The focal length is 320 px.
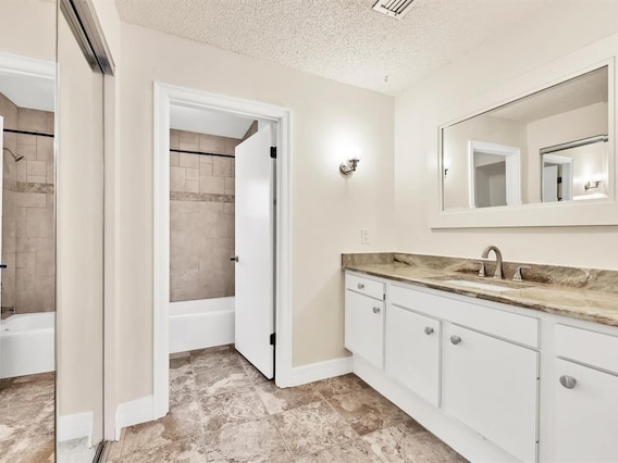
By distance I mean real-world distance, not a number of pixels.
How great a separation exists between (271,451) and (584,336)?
4.87 ft

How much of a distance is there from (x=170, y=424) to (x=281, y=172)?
173cm

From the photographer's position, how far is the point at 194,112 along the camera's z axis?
3.23 metres

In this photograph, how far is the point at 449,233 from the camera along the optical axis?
2.32 metres

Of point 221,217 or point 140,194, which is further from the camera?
point 221,217

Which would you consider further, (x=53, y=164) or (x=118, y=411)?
(x=118, y=411)

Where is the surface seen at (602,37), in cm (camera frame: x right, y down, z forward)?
(138, -91, 152)

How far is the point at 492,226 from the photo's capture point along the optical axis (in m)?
2.01

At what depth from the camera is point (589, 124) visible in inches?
62.2

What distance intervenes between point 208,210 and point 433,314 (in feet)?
9.68

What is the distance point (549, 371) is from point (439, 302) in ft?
1.78

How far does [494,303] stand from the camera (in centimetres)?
139

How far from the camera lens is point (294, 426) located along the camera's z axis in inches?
74.0

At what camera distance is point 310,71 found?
241 centimetres

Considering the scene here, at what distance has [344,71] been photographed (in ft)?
7.89

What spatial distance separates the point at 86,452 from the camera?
1.43m

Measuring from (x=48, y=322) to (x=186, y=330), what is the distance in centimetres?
206

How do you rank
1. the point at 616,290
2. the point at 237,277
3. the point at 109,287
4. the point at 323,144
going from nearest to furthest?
1. the point at 616,290
2. the point at 109,287
3. the point at 323,144
4. the point at 237,277

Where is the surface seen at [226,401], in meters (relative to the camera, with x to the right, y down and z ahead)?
(-0.54, 1.12, 2.14)

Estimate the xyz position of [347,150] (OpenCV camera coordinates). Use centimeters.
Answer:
(31, -64, 257)

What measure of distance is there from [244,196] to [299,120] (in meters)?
0.87

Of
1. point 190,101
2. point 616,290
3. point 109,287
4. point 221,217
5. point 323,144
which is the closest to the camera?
point 616,290
